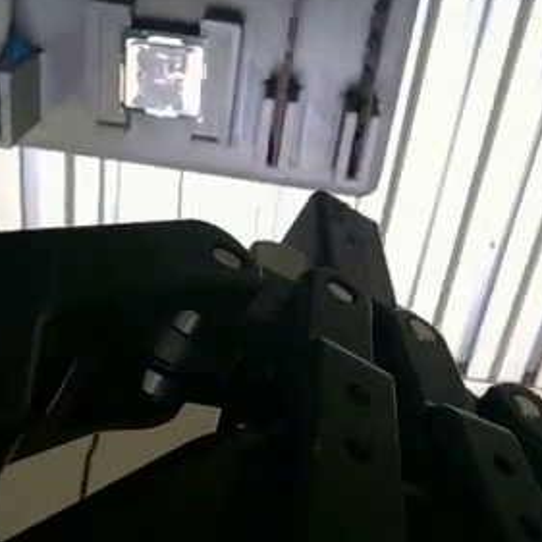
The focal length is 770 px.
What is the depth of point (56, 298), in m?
0.09
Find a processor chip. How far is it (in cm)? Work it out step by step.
Pixel: (164, 66)
Edge pixels: (161, 116), (166, 34)
Size in pixels = √((166 − 161)² + (116 − 34)²) = 82 px
True size ≈ 3.6 cm
Distance from the camera = focal length × true size / size in pixels = 770 × 3.6 / 82 = 33.8 cm
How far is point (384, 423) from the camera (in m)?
0.09
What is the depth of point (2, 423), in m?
0.07
